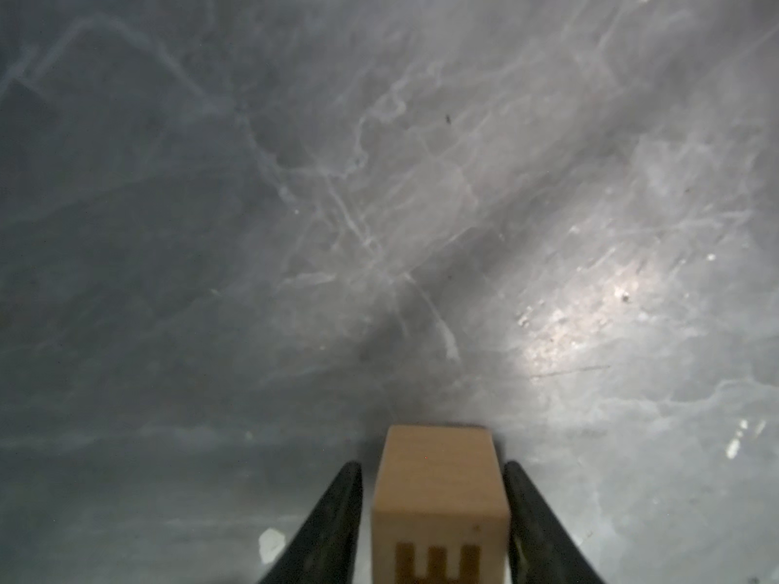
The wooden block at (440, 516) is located 2.6 cm from the end effector's fingertips.
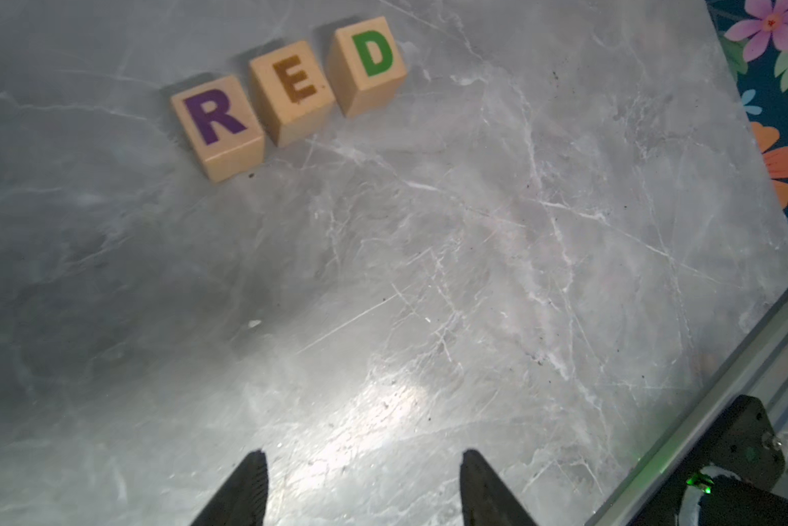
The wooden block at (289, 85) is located 15.1 cm from the end effector's fingertips.
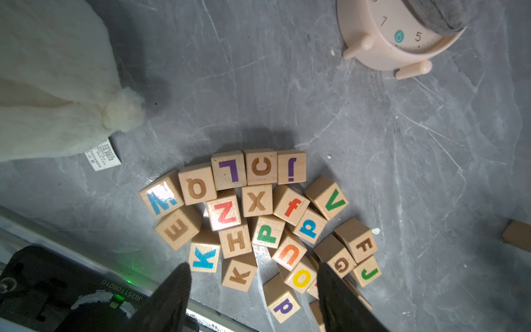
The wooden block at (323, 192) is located 12.0 cm from the end effector's fingertips.
